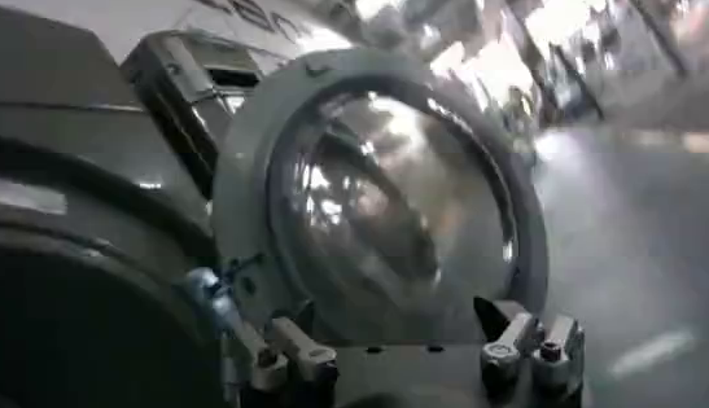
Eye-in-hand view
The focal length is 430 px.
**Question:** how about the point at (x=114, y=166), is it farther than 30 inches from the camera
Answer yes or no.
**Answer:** no

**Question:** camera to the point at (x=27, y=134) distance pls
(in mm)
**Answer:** 423 millimeters

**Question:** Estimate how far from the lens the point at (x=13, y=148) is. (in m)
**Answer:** 0.403 meters

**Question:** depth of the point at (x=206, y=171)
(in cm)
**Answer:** 70.8 centimeters

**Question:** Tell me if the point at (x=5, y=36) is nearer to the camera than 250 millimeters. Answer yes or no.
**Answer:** no

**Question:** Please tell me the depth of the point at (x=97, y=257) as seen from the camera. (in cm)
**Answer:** 43.3 centimeters

